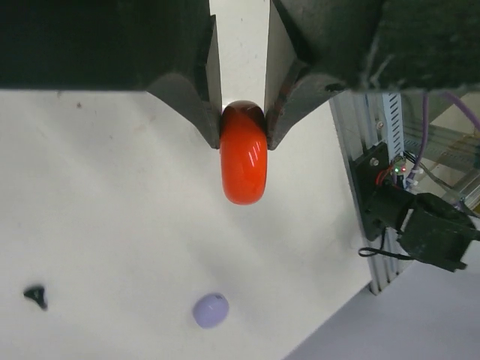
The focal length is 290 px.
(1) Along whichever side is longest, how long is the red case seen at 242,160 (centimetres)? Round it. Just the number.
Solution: 5
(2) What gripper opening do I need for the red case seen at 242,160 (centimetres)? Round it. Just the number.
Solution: 2
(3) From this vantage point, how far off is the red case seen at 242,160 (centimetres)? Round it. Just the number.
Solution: 12
